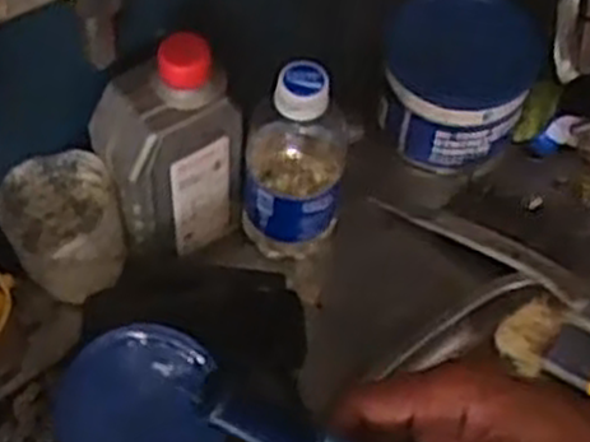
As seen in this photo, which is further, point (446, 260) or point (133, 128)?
point (446, 260)

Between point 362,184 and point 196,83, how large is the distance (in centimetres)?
19.6

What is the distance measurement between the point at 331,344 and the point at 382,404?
26.4cm

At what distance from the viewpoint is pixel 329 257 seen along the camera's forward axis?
0.701 metres

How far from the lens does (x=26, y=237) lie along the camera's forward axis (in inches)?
25.52

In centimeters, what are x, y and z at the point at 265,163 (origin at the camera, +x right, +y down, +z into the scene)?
(-1.9, -3.8, 67.8)

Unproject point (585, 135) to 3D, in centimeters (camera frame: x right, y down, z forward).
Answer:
(20.2, -6.0, 73.0)

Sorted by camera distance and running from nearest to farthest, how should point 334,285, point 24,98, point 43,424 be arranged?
point 24,98 < point 43,424 < point 334,285

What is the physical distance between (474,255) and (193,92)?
23.3 centimetres

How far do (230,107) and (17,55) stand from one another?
12.4cm

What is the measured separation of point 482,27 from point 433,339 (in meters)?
0.224

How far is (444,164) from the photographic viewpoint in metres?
0.733

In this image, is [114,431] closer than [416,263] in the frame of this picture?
Yes

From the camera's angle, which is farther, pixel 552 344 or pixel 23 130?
pixel 552 344

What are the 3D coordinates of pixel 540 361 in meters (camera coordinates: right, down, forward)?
(0.152, 0.087, 0.645)

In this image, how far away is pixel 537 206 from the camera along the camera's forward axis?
0.719m

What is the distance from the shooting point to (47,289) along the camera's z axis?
0.668 metres

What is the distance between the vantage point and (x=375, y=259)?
2.316ft

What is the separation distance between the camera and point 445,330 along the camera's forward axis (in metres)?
0.668

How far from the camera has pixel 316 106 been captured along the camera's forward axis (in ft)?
1.904

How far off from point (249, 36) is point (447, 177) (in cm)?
18.8

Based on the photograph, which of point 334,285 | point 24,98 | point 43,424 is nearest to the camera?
point 24,98

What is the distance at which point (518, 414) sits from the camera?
0.405 meters
